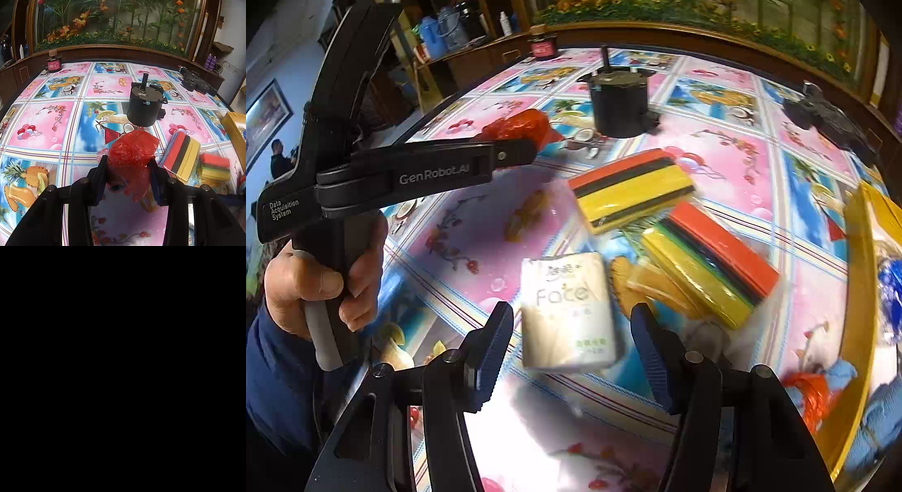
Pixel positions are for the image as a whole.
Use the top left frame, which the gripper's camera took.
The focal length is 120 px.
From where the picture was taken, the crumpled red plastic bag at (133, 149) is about 10.4 cm away.
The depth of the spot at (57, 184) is 12.0 cm.
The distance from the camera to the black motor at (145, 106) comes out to 17.7 cm.
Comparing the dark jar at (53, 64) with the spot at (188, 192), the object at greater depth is the dark jar at (53, 64).
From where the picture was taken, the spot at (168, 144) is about 18.8 cm away.
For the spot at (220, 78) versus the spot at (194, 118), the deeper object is the spot at (220, 78).
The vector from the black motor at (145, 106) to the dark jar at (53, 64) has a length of 38.2 cm.
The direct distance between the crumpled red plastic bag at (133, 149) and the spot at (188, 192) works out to 6.0 cm.
